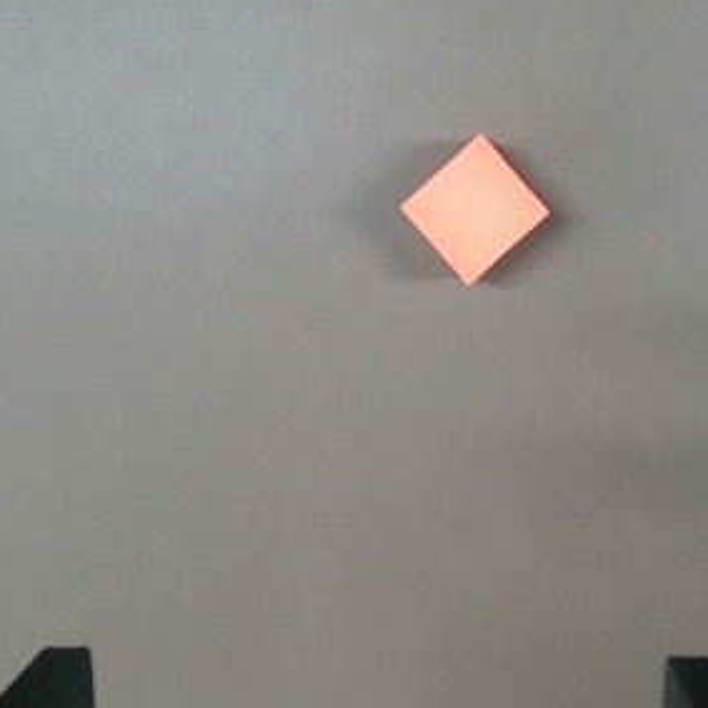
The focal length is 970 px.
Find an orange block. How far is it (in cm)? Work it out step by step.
Location: (474, 211)
Edges: (435, 246), (514, 173)
Size in the image = √((514 - 435)² + (246 - 173)²) = 108 px
Actual size ≈ 6.0 cm
Distance from the camera = focal length · actual size / size in the image = 970 · 6.0 / 108 = 53.9 cm
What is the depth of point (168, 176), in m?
0.608
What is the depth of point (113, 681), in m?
0.662
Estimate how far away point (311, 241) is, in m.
0.613
